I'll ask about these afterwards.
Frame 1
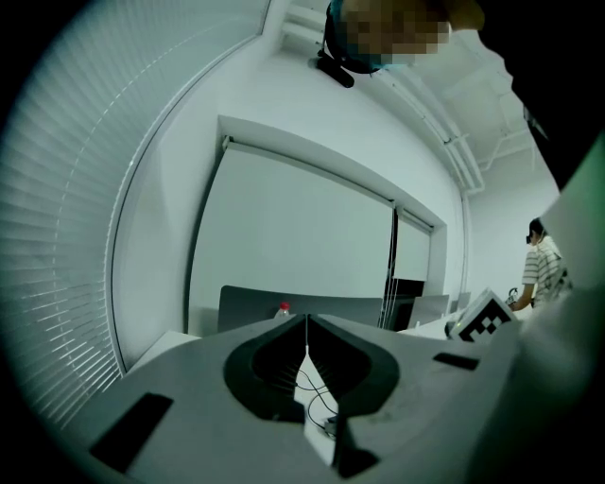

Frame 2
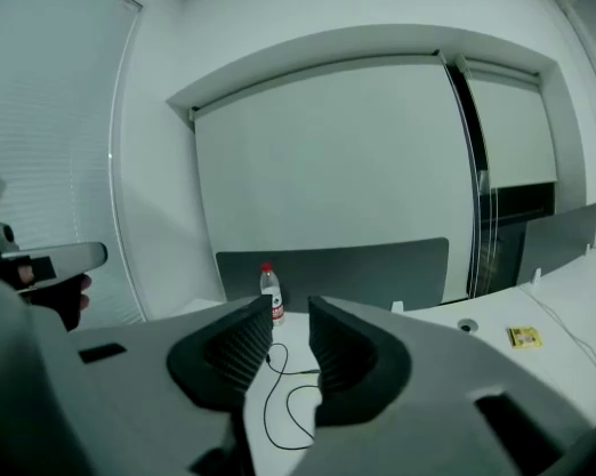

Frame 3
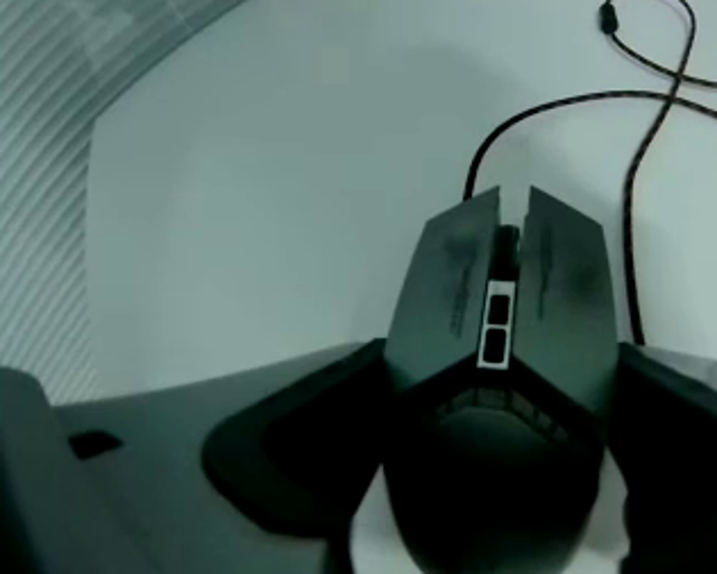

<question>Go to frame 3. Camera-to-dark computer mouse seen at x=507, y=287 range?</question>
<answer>Its depth is about 3.9 in.</answer>
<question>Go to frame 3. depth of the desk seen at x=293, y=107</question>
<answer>Somewhere near 8.7 in.</answer>
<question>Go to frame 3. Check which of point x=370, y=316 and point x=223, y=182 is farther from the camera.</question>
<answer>Point x=223, y=182.</answer>
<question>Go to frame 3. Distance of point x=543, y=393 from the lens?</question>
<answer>Roughly 3.3 in.</answer>
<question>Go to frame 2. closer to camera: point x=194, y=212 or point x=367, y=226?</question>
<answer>Point x=367, y=226 is in front.</answer>
